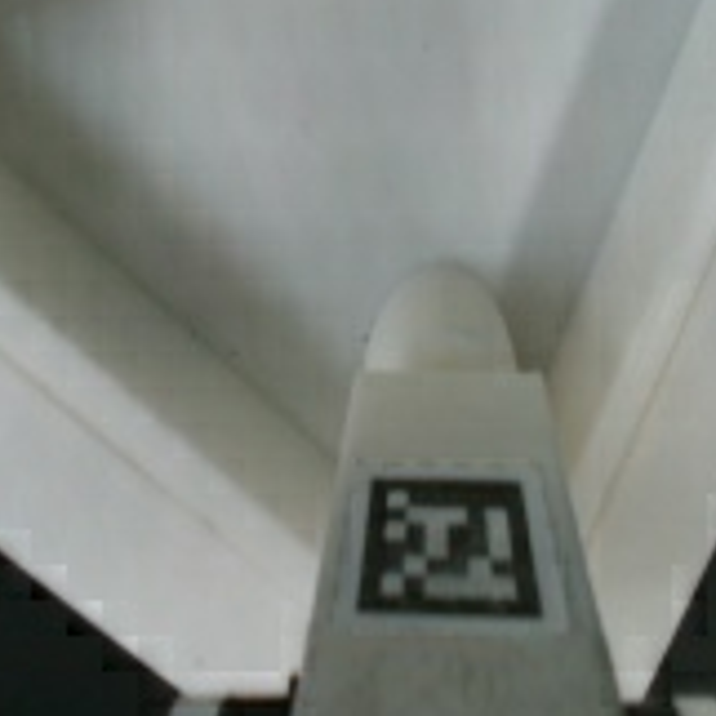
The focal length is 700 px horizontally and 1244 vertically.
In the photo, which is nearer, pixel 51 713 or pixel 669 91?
pixel 669 91

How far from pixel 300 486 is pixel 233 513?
0.016 meters

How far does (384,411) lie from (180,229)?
64 millimetres

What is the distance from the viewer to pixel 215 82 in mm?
139

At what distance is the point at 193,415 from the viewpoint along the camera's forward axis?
0.431 feet

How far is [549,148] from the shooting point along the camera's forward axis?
140 millimetres

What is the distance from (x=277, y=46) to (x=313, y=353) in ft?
0.117

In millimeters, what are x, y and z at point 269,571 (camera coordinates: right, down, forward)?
(-16, 22, 131)

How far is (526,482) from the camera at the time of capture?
0.086 meters

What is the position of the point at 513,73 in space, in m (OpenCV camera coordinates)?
(0.031, -0.031, 0.137)

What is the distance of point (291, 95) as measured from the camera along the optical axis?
0.456 ft

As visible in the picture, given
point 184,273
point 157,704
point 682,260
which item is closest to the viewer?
point 682,260

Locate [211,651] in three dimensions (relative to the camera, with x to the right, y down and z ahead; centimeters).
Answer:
(-2.8, 3.1, 13.4)

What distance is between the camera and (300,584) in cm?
13.1

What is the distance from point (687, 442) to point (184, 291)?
9.9 cm

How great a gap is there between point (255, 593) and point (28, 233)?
5.6cm

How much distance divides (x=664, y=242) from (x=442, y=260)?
0.144 feet

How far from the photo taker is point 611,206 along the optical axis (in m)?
0.142

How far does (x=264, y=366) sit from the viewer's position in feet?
0.490

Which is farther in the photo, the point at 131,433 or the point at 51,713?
the point at 51,713

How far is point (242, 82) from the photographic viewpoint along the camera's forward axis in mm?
139

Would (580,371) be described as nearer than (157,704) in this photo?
Yes

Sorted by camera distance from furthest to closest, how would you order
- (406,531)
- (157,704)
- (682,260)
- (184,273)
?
(157,704)
(184,273)
(682,260)
(406,531)
